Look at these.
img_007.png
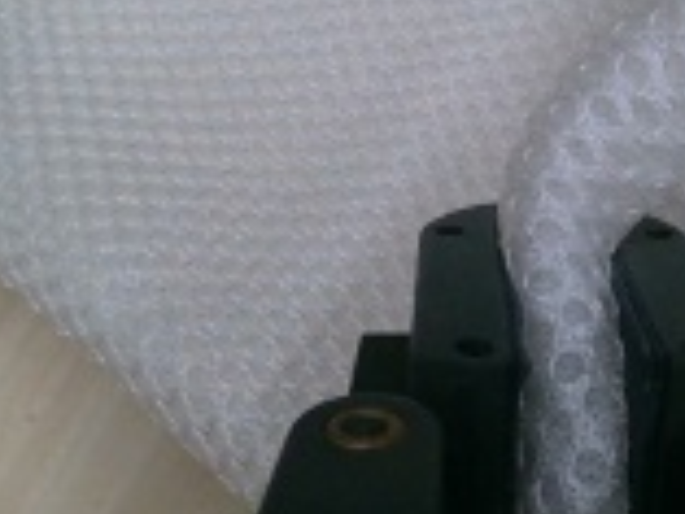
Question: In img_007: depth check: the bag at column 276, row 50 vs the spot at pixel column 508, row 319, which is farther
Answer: bag at column 276, row 50

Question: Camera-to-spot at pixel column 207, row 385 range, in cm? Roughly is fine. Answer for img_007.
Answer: 15

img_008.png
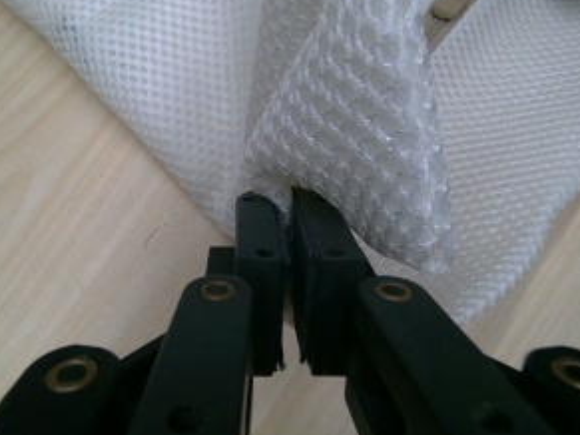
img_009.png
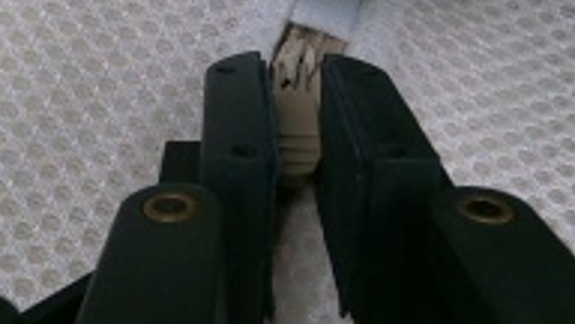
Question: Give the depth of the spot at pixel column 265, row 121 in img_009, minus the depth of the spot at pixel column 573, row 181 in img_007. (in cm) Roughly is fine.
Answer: -2

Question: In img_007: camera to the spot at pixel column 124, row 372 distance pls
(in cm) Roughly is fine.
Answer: 16

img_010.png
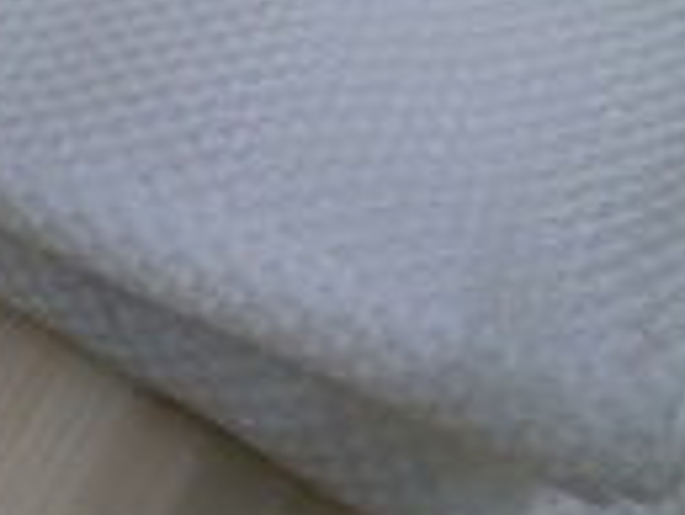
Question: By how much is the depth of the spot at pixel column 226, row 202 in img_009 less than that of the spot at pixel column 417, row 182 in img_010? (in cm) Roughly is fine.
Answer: 8

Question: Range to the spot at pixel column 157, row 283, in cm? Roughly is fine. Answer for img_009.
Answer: 6

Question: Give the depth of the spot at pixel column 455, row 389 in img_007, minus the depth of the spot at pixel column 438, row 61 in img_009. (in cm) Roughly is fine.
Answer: -4

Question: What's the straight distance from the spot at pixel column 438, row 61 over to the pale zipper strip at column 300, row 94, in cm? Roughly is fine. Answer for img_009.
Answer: 3

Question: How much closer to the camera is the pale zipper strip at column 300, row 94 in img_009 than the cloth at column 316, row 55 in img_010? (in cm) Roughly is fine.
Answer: 5

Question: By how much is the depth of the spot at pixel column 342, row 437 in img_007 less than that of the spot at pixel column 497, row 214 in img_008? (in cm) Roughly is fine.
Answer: 9

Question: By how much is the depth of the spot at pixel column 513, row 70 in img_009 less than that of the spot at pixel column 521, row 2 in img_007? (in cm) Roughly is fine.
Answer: 5

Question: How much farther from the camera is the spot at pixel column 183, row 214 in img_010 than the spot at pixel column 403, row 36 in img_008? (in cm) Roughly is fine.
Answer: 6

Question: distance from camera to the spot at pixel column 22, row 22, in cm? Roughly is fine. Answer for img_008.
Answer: 19

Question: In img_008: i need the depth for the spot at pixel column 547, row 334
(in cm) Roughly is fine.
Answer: 16

